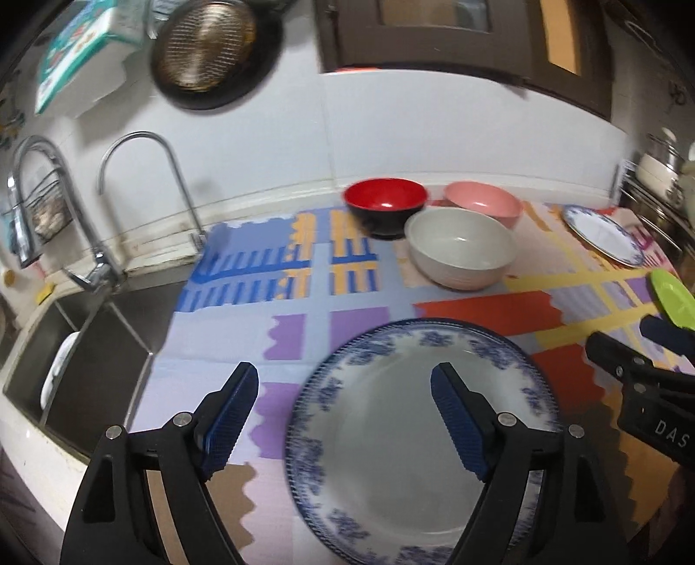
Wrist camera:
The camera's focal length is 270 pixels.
> The spot at pixel <427, 231> is how far from the camera?
A: 7 inches
B: 12 inches
B
> the spot at pixel <259, 111> vs the spot at pixel <131, 390>, which is further away
A: the spot at pixel <259, 111>
B: the spot at pixel <131, 390>
A
> How far is the spot at pixel <352, 111> from where the picture was taken?
A: 29 inches
B: 14 inches
B
> How far back from the lens is the spot at pixel <243, 347>?
A: 10 inches
B: 3 inches
C: 2 inches
D: 6 inches
A
> In this picture, how far from the camera is the spot at pixel <156, 246>?
A: 18 inches
B: 38 inches
C: 81 inches
D: 8 inches
A
> In this picture, how far from the camera is the spot at pixel <325, 463>?
A: 4 inches
B: 6 inches
C: 3 inches
B
